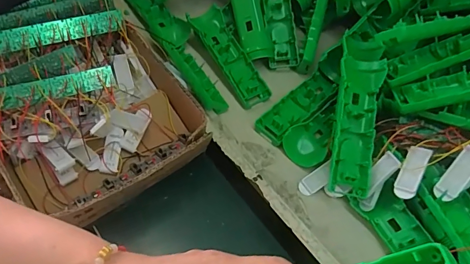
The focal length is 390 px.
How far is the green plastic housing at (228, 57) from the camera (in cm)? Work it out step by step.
Edge pixels: (204, 13), (261, 102)
Real size ≈ 14.7 cm
Size in the image = √((261 − 204)² + (102 − 13)²) = 106 px
Depth = focal length × real size ÷ size in the image = 390 × 14.7 ÷ 106 = 54.1 cm
